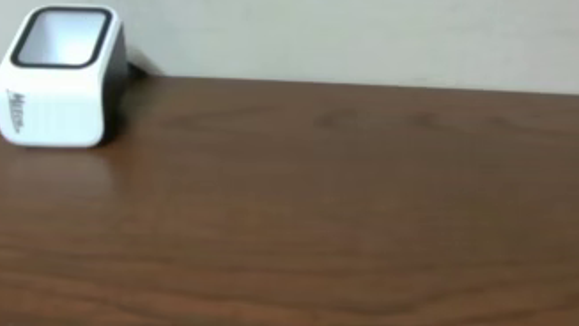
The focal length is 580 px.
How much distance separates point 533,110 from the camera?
565 millimetres

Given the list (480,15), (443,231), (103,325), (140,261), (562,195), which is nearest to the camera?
(103,325)

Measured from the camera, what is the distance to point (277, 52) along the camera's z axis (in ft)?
1.917

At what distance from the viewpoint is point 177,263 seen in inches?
14.28

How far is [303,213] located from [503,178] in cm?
17.2

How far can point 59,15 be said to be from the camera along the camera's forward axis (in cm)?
49.9

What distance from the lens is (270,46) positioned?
0.583 meters

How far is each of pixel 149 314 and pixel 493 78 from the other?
42.2 centimetres

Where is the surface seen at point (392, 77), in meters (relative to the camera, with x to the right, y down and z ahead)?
(0.106, -0.088, 0.590)

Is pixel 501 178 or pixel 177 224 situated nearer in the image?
pixel 177 224

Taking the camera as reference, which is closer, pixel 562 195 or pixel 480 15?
pixel 562 195

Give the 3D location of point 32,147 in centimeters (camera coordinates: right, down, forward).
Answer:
(-21.2, -1.2, 48.1)

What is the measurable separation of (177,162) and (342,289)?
189mm

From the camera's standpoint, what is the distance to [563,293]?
344 millimetres

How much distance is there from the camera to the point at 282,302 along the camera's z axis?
335mm

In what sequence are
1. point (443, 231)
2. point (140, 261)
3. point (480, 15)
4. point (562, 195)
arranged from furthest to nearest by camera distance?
point (480, 15) > point (562, 195) > point (443, 231) > point (140, 261)

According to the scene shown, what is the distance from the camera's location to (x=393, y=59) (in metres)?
0.579

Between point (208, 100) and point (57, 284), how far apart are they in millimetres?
266

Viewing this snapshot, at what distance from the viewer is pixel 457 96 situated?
0.591 metres

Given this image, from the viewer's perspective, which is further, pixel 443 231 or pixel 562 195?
pixel 562 195

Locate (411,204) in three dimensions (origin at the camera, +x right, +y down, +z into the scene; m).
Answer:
(0.091, 0.031, 0.424)

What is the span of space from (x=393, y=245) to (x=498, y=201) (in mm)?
103

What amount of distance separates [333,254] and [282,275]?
40mm
